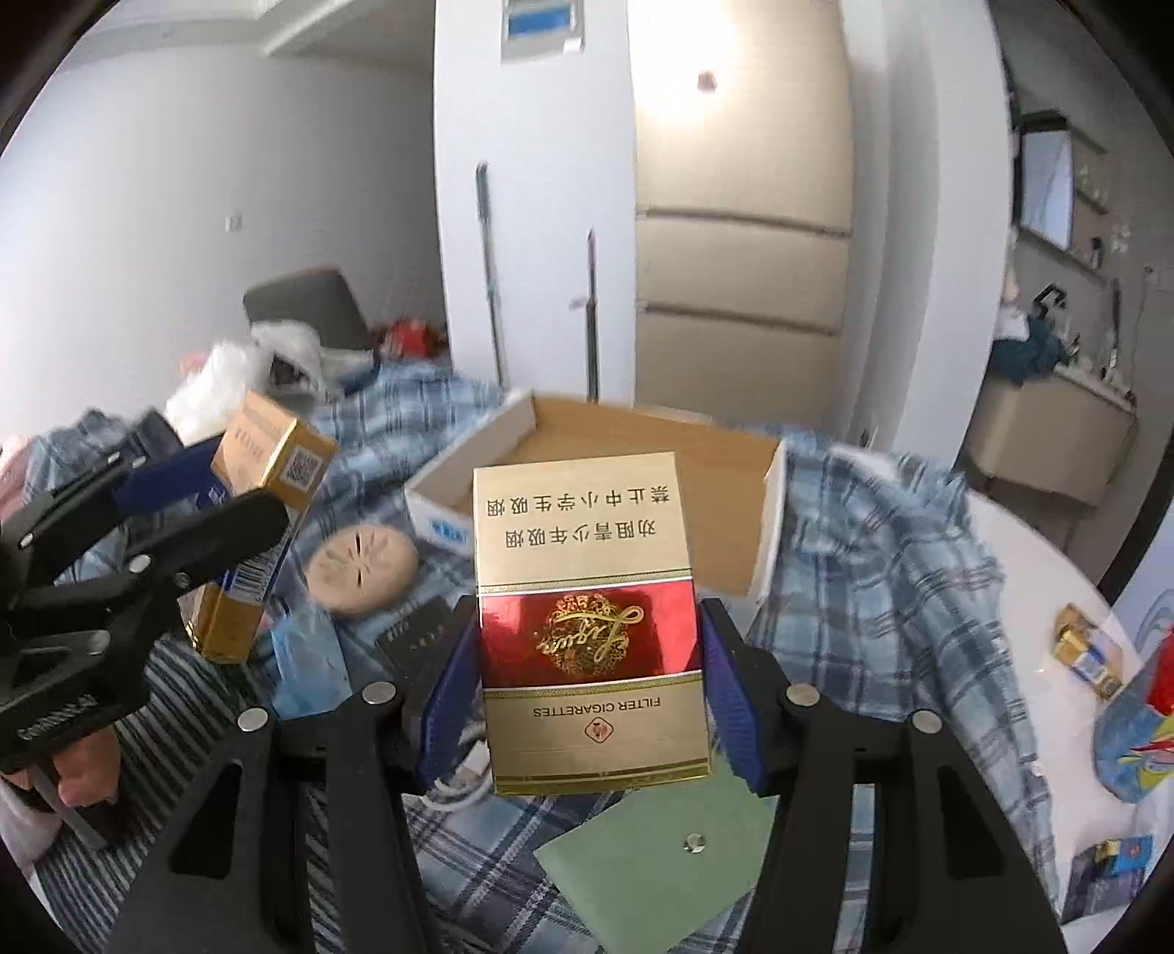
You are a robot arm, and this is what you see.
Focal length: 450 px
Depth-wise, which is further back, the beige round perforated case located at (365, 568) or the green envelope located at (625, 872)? The beige round perforated case.
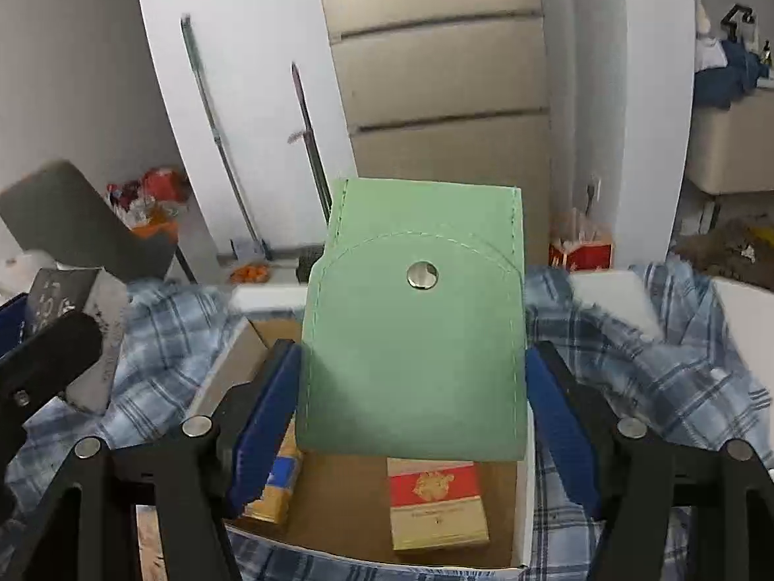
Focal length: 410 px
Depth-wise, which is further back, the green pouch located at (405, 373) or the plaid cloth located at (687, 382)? The plaid cloth.
